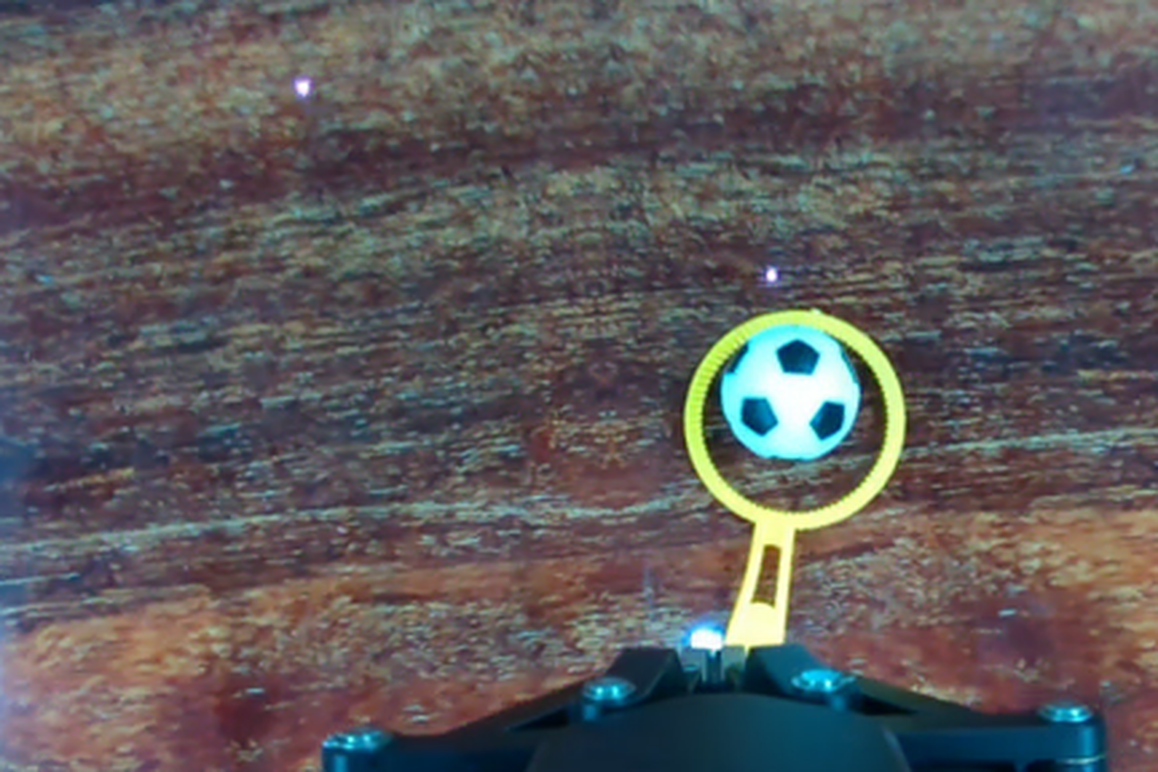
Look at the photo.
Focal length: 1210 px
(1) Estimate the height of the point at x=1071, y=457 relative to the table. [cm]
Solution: 0.0 centimetres
